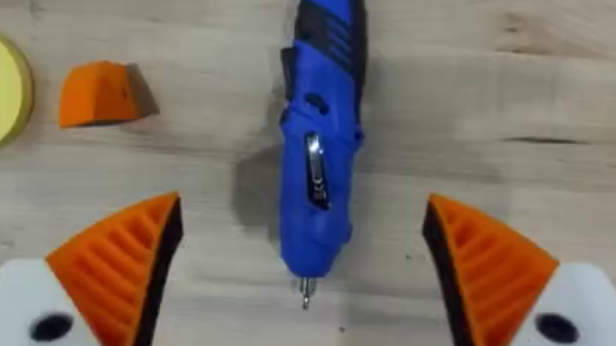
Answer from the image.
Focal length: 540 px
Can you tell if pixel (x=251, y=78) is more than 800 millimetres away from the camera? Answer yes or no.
No
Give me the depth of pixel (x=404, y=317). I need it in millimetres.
By my estimate, pixel (x=404, y=317) is 399 millimetres from the camera.
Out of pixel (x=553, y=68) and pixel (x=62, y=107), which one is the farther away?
Between pixel (x=62, y=107) and pixel (x=553, y=68), the one that lies farther from the camera is pixel (x=553, y=68).
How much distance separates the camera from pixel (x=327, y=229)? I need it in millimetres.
Seen from the camera, pixel (x=327, y=229) lies at a depth of 346 millimetres.
